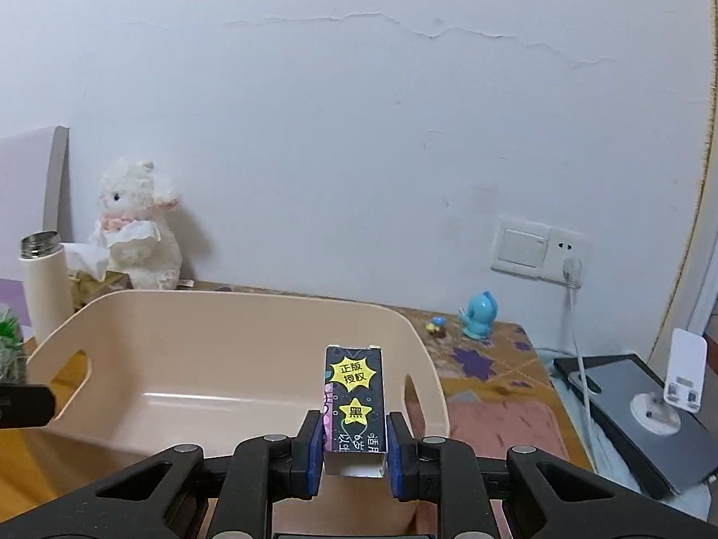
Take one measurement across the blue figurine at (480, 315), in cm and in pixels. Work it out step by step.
True size ≈ 6.9 cm
Edge pixels: (463, 333), (495, 300)
Size in the image = √((495 − 463)² + (333 − 300)²) = 46 px
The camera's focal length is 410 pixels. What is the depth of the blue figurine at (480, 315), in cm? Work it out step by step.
Depth = focal length × true size ÷ size in the image = 410 × 6.9 ÷ 46 = 61.5 cm
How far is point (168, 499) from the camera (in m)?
0.065
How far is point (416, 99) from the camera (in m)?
0.520
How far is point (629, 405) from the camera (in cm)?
52.2
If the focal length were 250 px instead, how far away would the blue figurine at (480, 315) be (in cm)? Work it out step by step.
Depth = focal length × true size ÷ size in the image = 250 × 6.9 ÷ 46 = 37.5 cm
